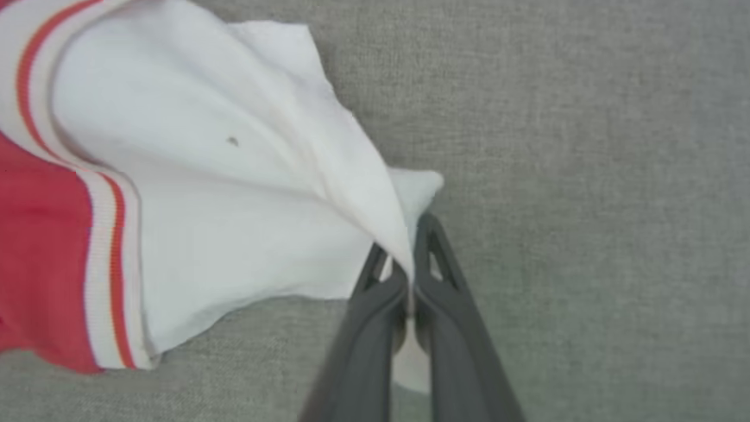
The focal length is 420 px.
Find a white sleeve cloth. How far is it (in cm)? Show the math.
Pixel: (198, 105)
Edges: (187, 1), (309, 296)
Span in the image = sqrt((309 - 187)**2 + (296 - 1)**2) = 319 px
Real span ~ 9.7 cm
Distance from the camera = focal length * real span / span in the image = 420 * 9.7 / 319 = 12.8 cm
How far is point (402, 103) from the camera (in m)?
0.143
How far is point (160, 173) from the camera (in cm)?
12.4
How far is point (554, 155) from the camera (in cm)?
14.1
